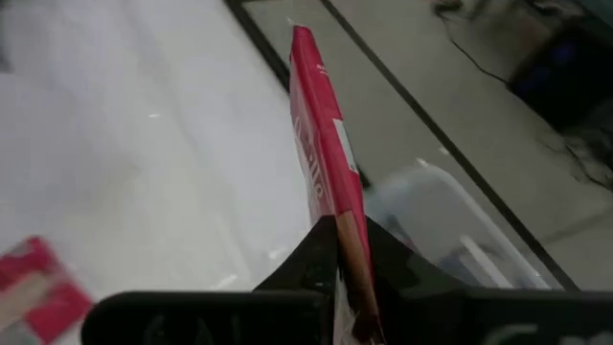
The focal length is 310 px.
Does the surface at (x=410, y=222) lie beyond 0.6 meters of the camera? no
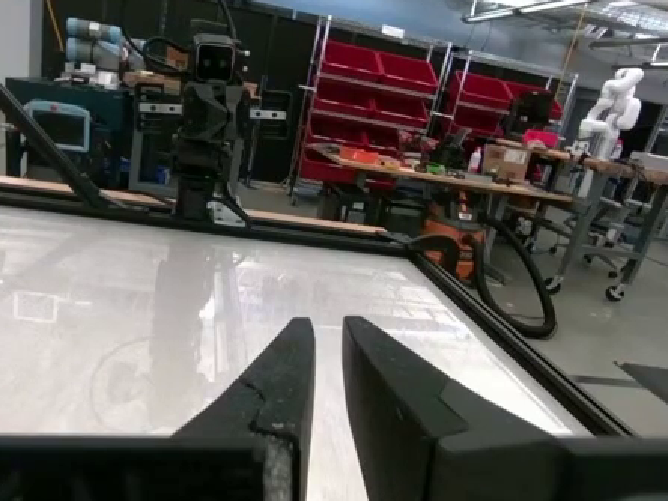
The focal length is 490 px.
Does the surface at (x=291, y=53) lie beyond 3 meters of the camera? yes
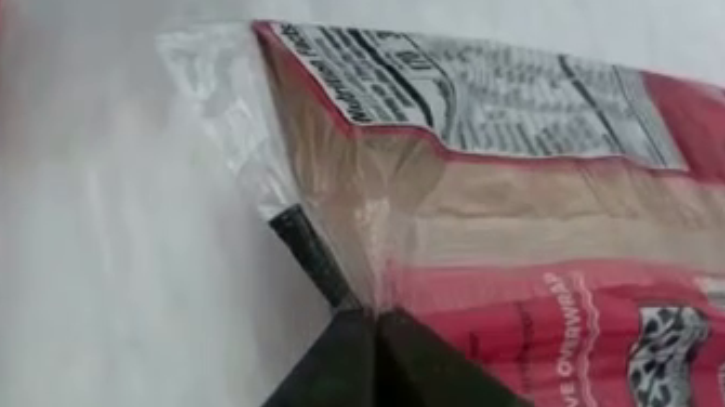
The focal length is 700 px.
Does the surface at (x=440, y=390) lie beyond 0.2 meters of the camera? no
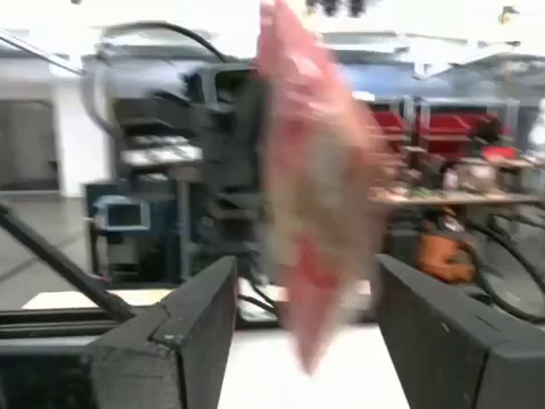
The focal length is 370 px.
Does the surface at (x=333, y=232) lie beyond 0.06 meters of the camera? yes
